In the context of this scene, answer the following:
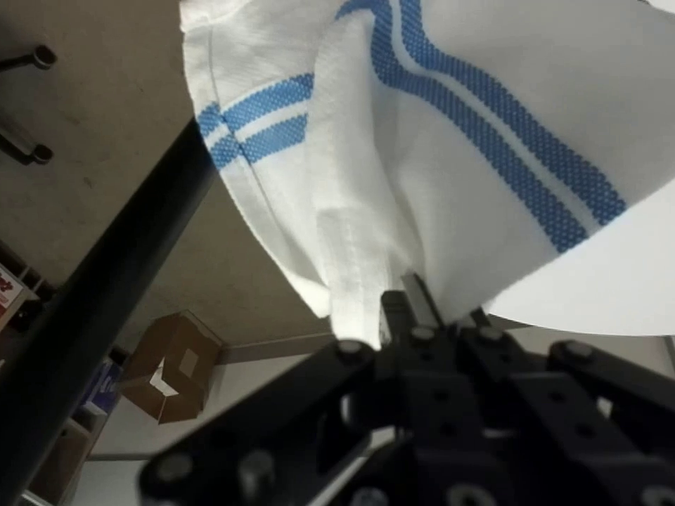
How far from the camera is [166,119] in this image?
1686 mm

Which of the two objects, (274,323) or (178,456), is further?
(274,323)

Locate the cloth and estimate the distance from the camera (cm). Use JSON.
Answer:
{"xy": [496, 112], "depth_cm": 17.0}

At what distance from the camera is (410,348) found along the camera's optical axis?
0.125 metres

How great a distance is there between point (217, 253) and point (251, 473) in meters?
2.066

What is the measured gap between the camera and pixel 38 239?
90.34 inches

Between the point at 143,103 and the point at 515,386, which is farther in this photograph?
the point at 143,103

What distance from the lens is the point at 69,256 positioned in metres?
2.334

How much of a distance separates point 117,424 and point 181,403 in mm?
564

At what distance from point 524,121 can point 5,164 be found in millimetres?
2289

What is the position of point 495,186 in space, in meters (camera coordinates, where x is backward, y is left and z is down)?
(-0.164, -0.050, -0.021)

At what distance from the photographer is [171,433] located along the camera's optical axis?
2516 millimetres

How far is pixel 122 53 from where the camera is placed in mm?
1549

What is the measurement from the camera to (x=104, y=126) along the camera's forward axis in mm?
1758

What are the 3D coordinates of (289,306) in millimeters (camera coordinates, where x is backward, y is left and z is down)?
(-2258, 212, 233)

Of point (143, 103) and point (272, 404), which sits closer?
point (272, 404)

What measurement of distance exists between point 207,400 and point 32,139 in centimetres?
137.0

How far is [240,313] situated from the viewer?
2.367 metres
